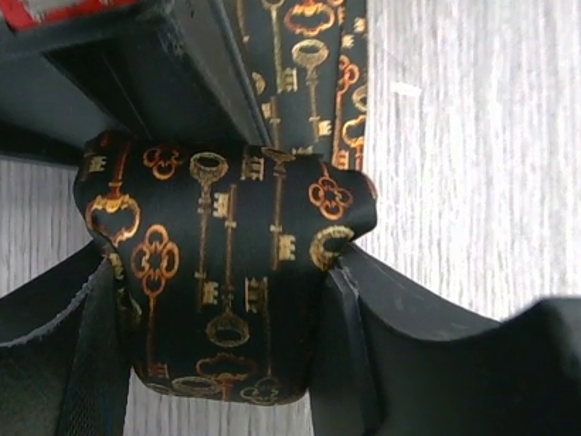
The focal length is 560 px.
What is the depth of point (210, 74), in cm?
9.8
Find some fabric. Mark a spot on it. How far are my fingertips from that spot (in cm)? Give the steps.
Where the fingertips would meet: at (225, 218), depth: about 14.9 cm
Fabric: at (223, 235), depth: about 11.0 cm
Ahead = object depth - fingertip depth = 11.0 - 14.9 = -3.9 cm
Right of the fingertips: about 0.0 cm
Down from the fingertips: about -0.1 cm
Straight-line distance = sqrt(ahead^2 + right^2 + down^2) = sqrt((-3.9)^2 + 0.0^2 + (-0.1)^2) = 3.9 cm
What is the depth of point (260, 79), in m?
0.139
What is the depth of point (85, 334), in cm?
8.3
